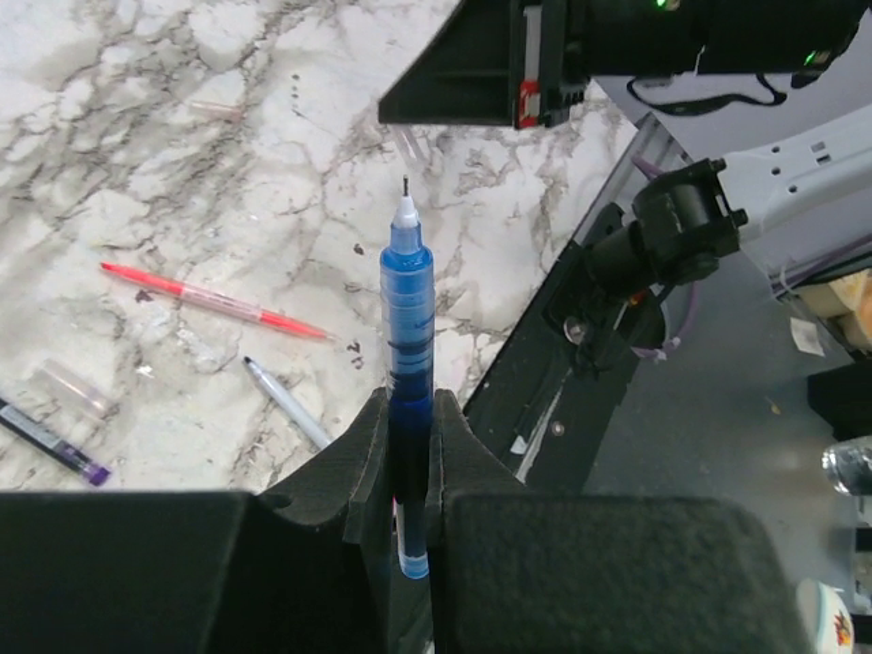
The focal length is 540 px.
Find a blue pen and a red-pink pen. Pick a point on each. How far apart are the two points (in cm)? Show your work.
Blue pen: pixel (406, 262), depth: about 9.1 cm
Red-pink pen: pixel (205, 299), depth: about 32.9 cm
Gap across the image: about 14.0 cm
Depth gap = 32.9 - 9.1 = 23.8 cm
Straight-line distance = sqrt(gap across the image^2 + depth gap^2) = sqrt(14.0^2 + 23.8^2) = 27.6 cm
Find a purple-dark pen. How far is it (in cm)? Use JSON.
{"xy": [68, 455], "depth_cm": 27.0}
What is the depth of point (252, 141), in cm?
39.1
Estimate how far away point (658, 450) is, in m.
0.508
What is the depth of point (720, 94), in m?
0.638
